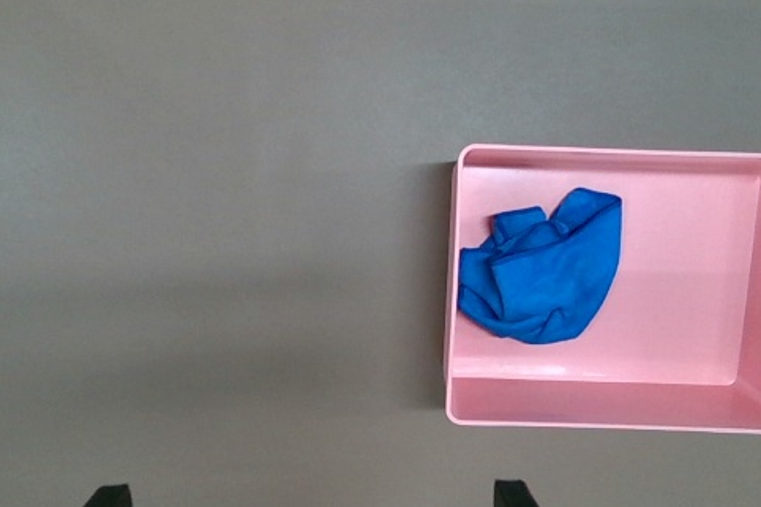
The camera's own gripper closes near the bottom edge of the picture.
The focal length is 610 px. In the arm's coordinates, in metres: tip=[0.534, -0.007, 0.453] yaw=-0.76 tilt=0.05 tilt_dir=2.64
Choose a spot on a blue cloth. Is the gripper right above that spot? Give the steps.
Blue cloth: at (534, 285)
Going straight down, the gripper lands at: (360, 272)
Error right in the image ~ 0.163 m
Error up in the image ~ -0.008 m
Image right, in the arm's axes = (cos(yaw), sin(yaw)) = (cos(-0.76), sin(-0.76)) = (0.725, -0.689)
Image up, in the arm's axes = (-sin(yaw), cos(yaw)) = (0.689, 0.725)
Move = error right * image right + error up * image up = 0.163 * (0.725, -0.689) + (-0.008) * (0.689, 0.725) = (0.113, -0.118) m
Goal = tip + move = (0.534, -0.007) + (0.113, -0.118) = (0.647, -0.125) m
Distance to move = sqrt(0.113**2 + (-0.118)**2) = 0.163 m
Lined up (within 0.02 m)? 0.163 >= 0.02, so no
